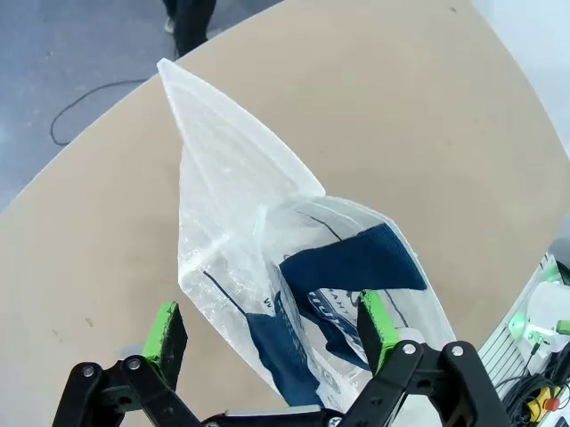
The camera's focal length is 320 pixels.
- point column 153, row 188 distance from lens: 13.7 in.
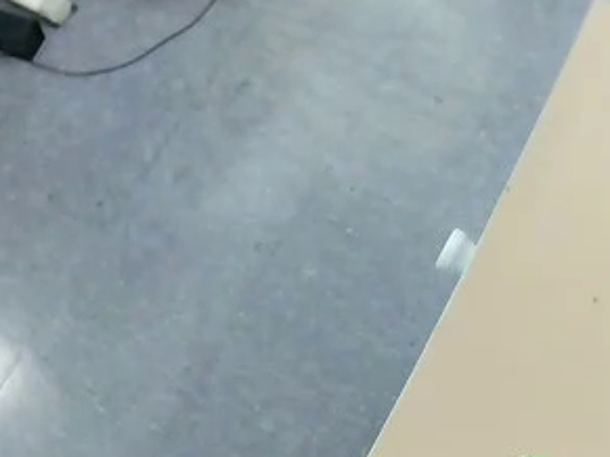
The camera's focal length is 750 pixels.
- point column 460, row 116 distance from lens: 62.9 in.
